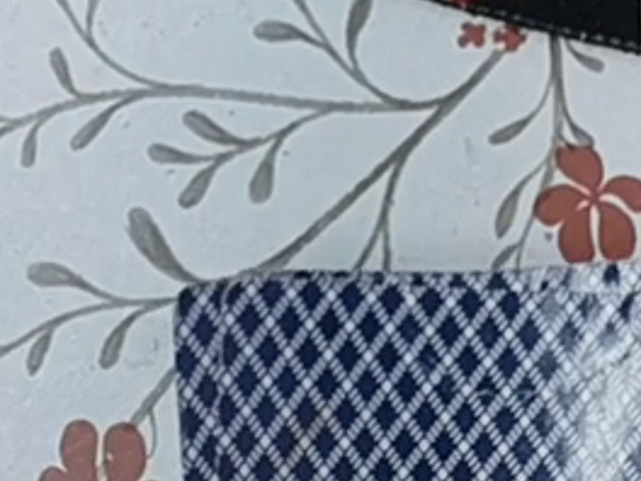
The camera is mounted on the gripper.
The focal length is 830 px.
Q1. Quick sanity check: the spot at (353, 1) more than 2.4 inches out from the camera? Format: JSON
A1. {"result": true}

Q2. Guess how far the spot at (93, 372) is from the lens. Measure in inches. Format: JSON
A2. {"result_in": 4.1}

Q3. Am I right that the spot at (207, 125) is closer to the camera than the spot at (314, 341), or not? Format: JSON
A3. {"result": false}

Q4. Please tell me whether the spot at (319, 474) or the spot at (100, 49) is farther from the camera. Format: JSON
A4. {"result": "spot at (100, 49)"}

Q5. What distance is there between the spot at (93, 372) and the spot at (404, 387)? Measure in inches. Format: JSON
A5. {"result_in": 1.8}

